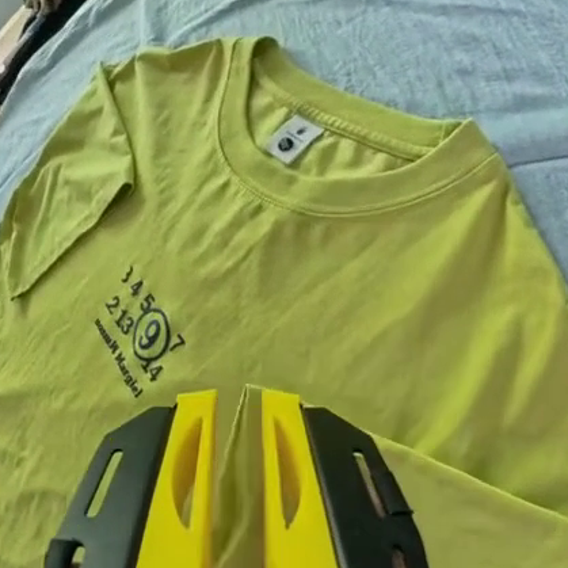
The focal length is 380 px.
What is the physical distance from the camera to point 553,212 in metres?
0.237

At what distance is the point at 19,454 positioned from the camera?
1.271 feet

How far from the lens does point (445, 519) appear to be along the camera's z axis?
20.0 cm

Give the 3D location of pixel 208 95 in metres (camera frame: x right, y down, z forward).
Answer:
(-0.075, -0.209, 0.397)

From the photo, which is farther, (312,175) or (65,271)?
(65,271)

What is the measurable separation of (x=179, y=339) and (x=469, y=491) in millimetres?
256

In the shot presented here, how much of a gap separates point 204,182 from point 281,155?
3.10 inches

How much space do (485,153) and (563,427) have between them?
0.187 metres

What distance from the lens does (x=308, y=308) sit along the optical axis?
0.284 meters

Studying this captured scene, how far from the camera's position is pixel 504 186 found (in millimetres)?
245

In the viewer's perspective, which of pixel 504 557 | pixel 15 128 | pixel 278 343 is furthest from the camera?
pixel 15 128

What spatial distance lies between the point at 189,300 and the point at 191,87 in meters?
0.255

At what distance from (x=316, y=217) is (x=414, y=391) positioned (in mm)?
147

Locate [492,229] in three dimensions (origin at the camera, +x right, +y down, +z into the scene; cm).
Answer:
(14.0, -4.4, 24.4)

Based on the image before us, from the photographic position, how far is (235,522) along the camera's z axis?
24.7 cm

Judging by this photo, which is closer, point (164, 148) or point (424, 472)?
point (424, 472)

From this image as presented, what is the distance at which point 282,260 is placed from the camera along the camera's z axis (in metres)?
0.303

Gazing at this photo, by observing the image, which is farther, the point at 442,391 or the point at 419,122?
the point at 419,122

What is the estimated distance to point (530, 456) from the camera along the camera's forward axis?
19.5 centimetres

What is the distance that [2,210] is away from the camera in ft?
1.845

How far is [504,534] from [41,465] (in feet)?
1.594

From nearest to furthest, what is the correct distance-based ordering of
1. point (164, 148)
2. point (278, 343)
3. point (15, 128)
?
point (278, 343), point (164, 148), point (15, 128)

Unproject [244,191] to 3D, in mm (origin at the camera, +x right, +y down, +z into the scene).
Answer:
(-33, -82, 337)
